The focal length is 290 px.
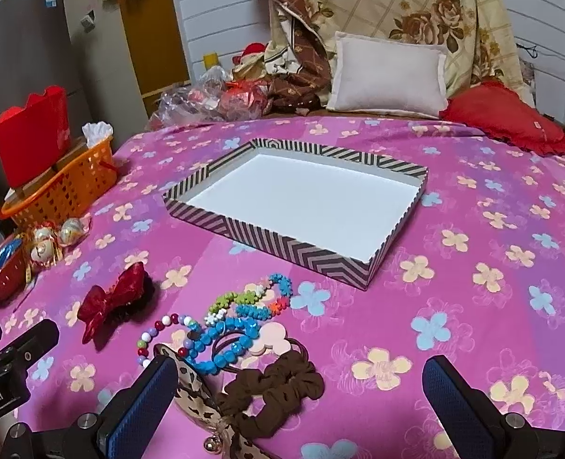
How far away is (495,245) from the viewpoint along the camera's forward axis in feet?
0.94

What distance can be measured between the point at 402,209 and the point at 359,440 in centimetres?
29.0

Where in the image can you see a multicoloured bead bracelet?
[151, 334]

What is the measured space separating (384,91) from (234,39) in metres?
0.72

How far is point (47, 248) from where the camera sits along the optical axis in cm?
40.0

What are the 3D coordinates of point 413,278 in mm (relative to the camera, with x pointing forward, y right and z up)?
(268, 132, -46)

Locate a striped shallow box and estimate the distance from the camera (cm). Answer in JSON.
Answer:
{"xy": [274, 242], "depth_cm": 30.6}

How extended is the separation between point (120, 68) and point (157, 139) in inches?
37.14

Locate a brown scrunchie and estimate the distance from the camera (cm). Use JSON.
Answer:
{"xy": [279, 388], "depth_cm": 17.7}

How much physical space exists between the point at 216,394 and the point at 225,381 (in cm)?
1.3

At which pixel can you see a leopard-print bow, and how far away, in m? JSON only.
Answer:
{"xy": [241, 449], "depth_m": 0.145}

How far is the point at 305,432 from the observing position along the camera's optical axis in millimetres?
167

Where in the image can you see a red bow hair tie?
(114, 301)

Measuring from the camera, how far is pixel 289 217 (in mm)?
380

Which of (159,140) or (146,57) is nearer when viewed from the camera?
(159,140)

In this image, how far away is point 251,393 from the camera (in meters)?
0.18

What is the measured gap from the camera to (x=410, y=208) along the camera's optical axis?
1.084 feet

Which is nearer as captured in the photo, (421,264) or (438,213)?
(421,264)

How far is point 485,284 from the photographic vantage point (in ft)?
0.80

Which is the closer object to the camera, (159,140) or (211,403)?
(211,403)

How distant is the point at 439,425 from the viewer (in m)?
0.15

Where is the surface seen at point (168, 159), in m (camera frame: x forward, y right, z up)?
(0.653, -0.273, 0.175)
